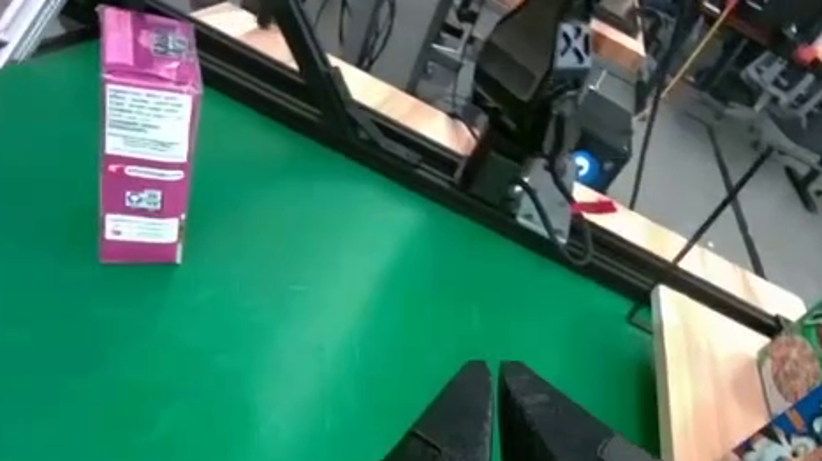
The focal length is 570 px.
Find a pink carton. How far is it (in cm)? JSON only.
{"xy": [150, 65], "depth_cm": 26.9}
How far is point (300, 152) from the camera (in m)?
0.484
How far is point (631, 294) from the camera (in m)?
0.520
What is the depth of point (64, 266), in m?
0.315
